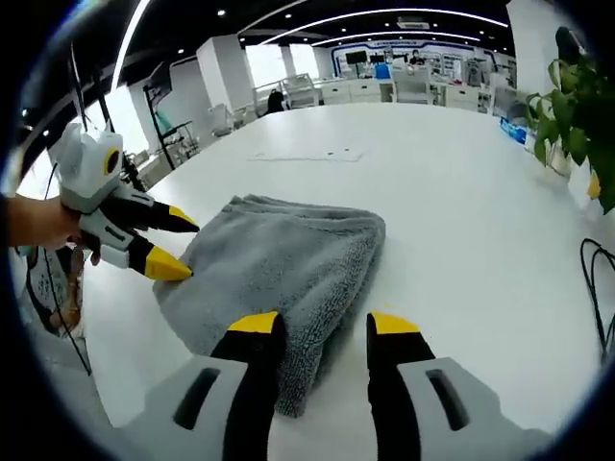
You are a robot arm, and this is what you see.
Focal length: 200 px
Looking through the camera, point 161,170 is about 166.6 centimeters away.
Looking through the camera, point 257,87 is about 239.2 centimeters away.
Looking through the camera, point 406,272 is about 15.9 centimeters away.
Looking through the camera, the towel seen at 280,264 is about 14.4 centimeters away.
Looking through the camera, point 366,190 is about 25.8 centimeters away.
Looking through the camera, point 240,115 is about 318.7 centimeters away.
